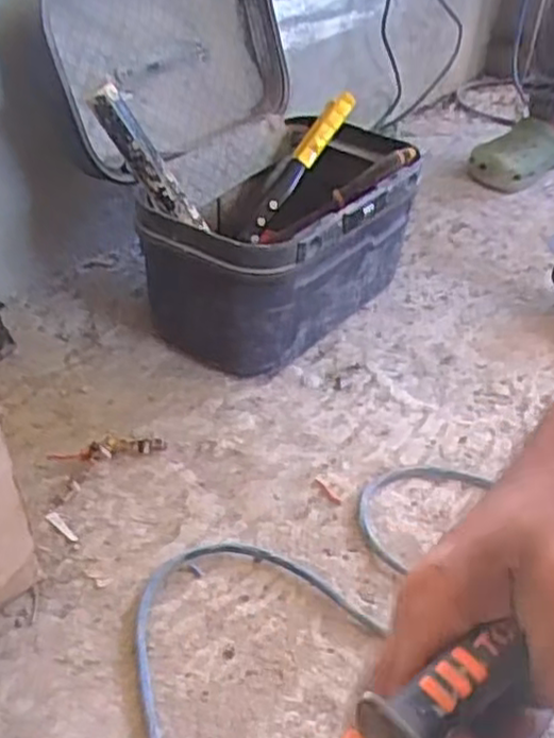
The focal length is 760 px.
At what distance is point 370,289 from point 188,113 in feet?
0.99

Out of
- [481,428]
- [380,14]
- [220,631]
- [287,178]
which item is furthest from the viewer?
[380,14]

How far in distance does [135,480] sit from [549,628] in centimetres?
54.2

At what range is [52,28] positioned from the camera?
727 millimetres

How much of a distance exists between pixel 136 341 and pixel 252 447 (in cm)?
20.5

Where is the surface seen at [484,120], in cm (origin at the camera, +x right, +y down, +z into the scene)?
(36.7, -43.9, 137.4)

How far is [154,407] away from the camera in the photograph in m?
0.80

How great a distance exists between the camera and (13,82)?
0.79 metres

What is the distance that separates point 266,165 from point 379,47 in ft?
1.43

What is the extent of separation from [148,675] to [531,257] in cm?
77.9

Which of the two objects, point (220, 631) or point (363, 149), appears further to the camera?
point (363, 149)

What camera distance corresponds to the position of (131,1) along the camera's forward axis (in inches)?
31.98

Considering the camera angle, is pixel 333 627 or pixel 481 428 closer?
pixel 333 627

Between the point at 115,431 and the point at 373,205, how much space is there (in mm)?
359

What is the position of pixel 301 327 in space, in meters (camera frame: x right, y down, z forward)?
(0.026, -0.044, 0.823)

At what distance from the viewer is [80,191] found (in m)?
0.94

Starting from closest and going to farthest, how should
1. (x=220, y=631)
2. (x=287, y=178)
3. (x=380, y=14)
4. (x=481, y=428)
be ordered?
(x=220, y=631), (x=481, y=428), (x=287, y=178), (x=380, y=14)

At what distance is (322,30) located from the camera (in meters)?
1.13

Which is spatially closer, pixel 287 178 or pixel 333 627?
pixel 333 627

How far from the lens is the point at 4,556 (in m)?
0.56

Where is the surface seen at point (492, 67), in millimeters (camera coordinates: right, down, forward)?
(436, -607, 1571)

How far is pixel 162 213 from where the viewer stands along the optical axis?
76.8cm

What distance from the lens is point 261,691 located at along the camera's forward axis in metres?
0.56
